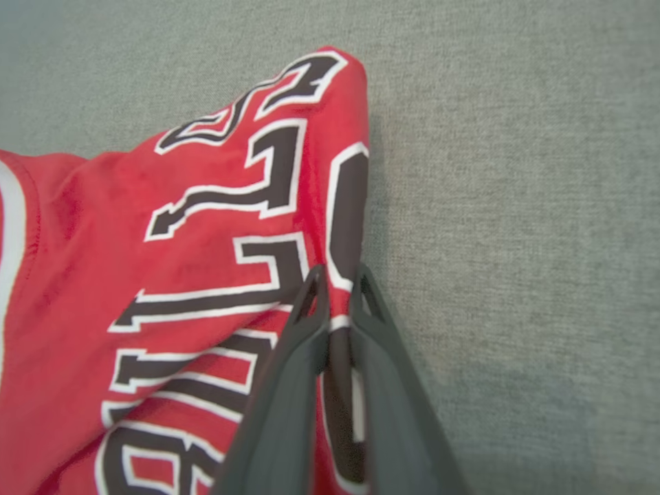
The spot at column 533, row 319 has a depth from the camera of 9.8 cm.
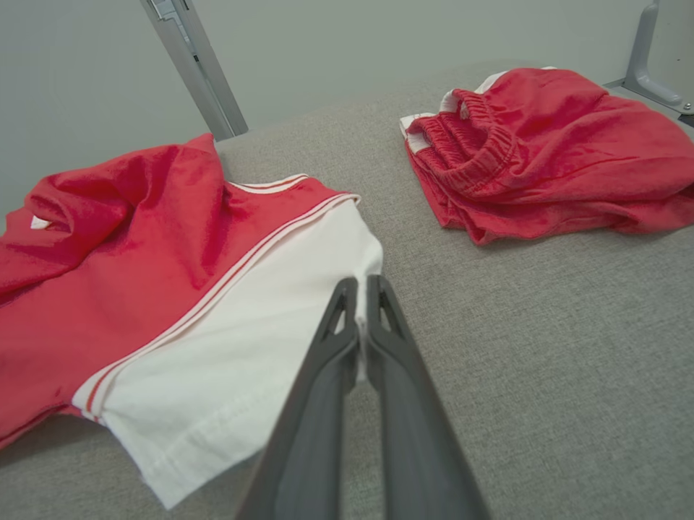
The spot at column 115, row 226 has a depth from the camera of 26.6 cm.
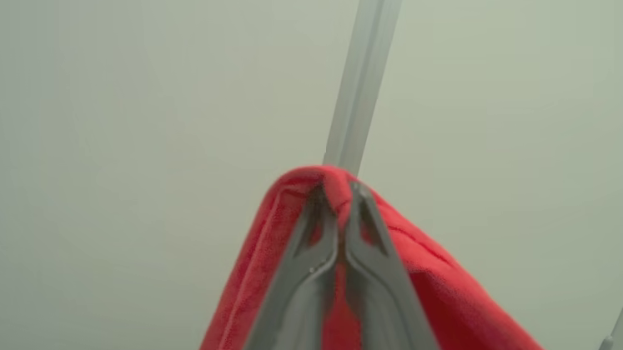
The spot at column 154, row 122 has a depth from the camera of 39.6 cm.
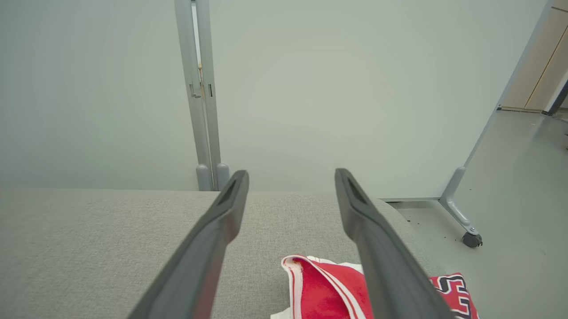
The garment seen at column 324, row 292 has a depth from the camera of 21.4 cm.
